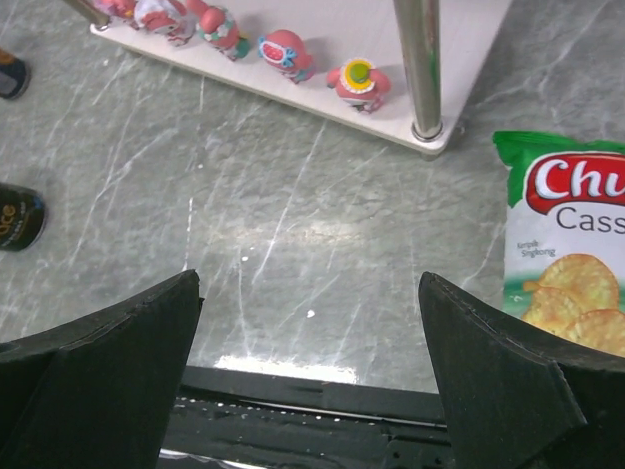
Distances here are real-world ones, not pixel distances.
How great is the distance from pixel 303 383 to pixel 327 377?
3.0 centimetres

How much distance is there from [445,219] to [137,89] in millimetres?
476

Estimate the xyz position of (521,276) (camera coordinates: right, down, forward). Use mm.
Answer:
(176, 35, 324)

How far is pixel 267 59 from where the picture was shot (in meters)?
0.38

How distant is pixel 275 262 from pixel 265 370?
0.13 metres

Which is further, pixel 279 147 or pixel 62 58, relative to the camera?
pixel 62 58

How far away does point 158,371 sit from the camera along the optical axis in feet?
0.37

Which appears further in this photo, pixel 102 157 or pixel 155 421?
pixel 102 157

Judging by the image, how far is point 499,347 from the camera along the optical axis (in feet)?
0.26

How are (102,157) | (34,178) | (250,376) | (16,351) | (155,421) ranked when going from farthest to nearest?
(34,178)
(102,157)
(250,376)
(155,421)
(16,351)

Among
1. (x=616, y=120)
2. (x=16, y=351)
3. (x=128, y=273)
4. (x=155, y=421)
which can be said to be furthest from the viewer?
(x=128, y=273)

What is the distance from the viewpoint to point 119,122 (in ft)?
1.91

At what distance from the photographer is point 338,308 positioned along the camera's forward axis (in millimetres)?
441

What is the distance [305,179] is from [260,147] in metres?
0.08

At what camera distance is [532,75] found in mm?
409

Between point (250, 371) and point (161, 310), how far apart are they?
375mm

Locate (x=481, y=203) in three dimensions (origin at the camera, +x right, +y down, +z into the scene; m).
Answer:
(0.178, -0.033, 0.408)

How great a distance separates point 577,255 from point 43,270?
67.3 cm

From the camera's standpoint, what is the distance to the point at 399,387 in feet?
1.34

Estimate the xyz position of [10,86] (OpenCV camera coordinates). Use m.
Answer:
(-0.489, -0.240, 0.641)

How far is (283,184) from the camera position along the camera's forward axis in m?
0.48

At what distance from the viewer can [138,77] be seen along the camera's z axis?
0.58m

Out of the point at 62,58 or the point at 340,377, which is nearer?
the point at 340,377
